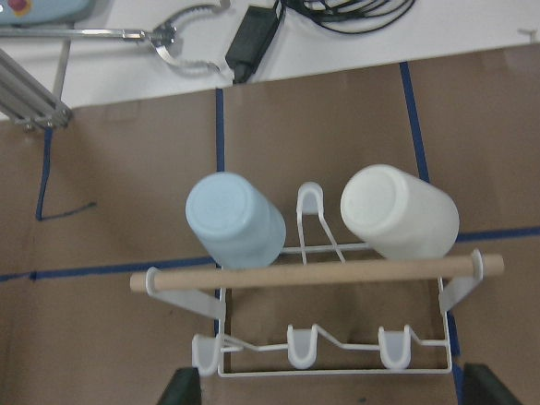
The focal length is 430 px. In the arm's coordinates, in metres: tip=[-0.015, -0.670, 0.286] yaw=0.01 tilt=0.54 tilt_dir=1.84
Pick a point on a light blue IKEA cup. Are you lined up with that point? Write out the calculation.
Light blue IKEA cup: pixel (234, 221)
Where the gripper would land: (358, 393)
Error right in the picture ~ -0.076 m
Error up in the picture ~ 0.117 m
Picture right, in the arm's axes = (cos(yaw), sin(yaw)) = (cos(0.01), sin(0.01)) = (1.000, 0.010)
Picture up, in the arm's axes = (-sin(yaw), cos(yaw)) = (-0.010, 1.000)
Move = error right * picture right + error up * picture up = -0.076 * (1.000, 0.010) + 0.117 * (-0.010, 1.000) = (-0.077, 0.116) m
Target = tip + move = (-0.015, -0.670) + (-0.077, 0.116) = (-0.092, -0.554) m
Length of the move = sqrt((-0.077)**2 + 0.116**2) = 0.139 m
Lined up (within 0.02 m)? 0.139 >= 0.02, so no
